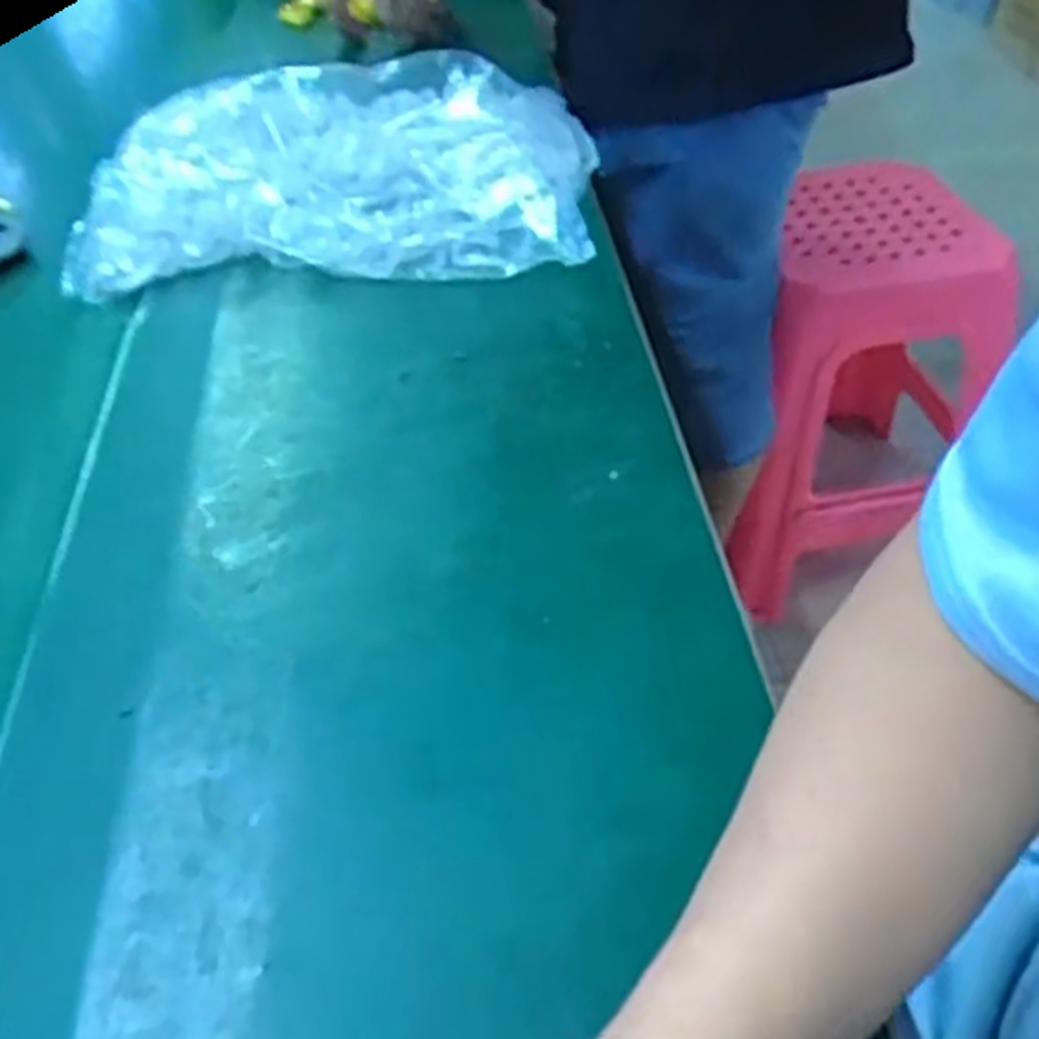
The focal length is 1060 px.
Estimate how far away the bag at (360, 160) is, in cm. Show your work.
Opposite edges: (90, 187), (597, 157)
Actual size: about 36.2 cm
Size in the image = sqrt((597 - 90)^2 + (187 - 157)^2) = 508 px
Depth = focal length * actual size / size in the image = 1060 * 36.2 / 508 = 75.5 cm
